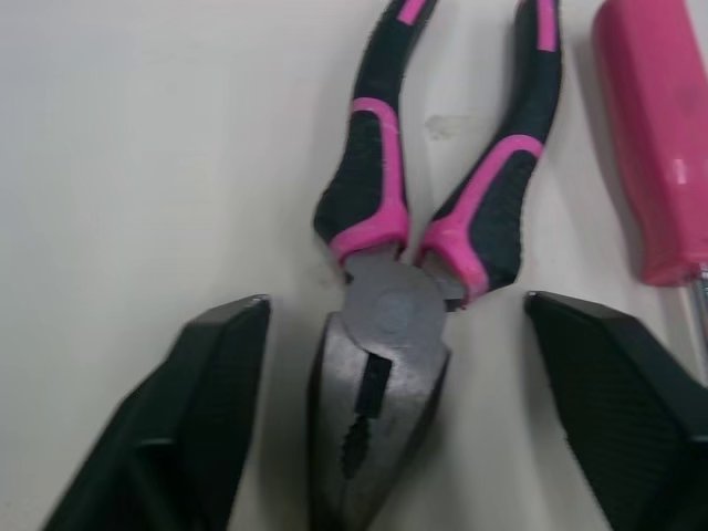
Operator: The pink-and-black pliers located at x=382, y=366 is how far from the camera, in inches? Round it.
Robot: About 3 in from the camera.
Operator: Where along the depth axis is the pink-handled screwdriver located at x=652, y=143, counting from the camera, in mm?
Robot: Estimated at 97 mm.
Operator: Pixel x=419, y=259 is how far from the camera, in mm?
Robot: Close to 94 mm.
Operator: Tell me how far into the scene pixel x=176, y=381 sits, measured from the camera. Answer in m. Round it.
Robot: Approximately 0.06 m.
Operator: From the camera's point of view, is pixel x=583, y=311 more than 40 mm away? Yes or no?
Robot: Yes.
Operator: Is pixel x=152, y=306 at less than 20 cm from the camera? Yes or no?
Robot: Yes.
